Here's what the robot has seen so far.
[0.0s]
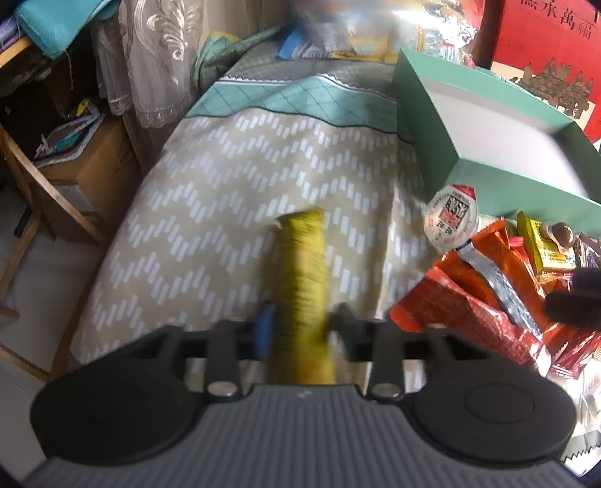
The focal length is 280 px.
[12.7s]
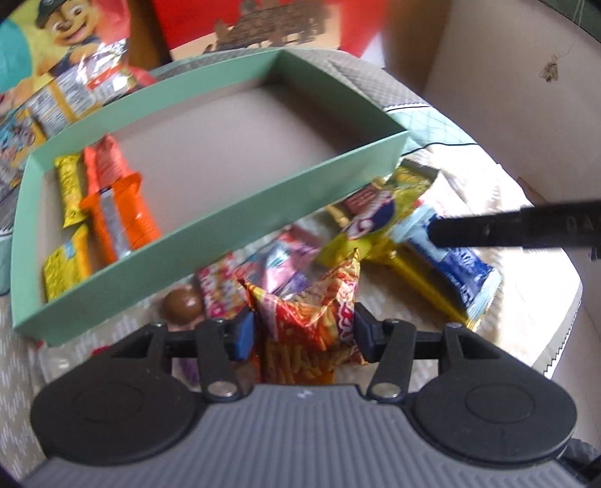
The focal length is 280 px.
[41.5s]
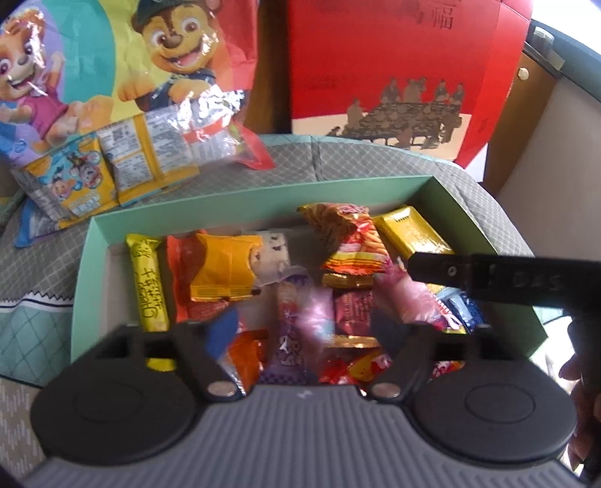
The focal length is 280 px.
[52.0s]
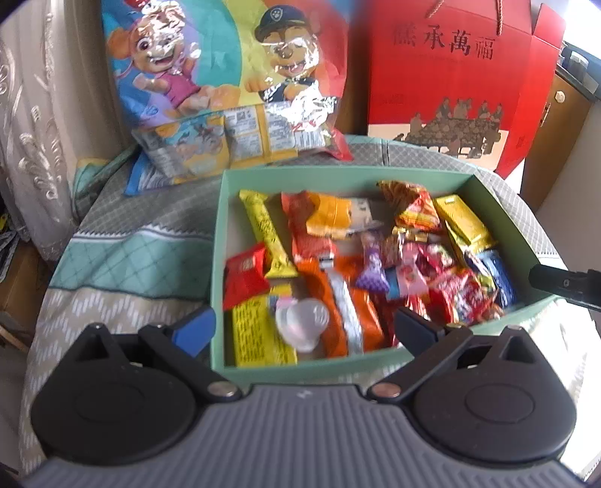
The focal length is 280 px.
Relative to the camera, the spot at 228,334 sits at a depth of 9.3 inches.
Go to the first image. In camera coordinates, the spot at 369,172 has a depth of 9.4 inches.
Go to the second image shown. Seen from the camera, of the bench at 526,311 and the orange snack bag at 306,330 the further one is the bench.
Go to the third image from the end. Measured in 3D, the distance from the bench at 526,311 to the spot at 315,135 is 11.8 inches.
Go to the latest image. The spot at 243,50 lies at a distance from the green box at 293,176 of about 8.0 inches.
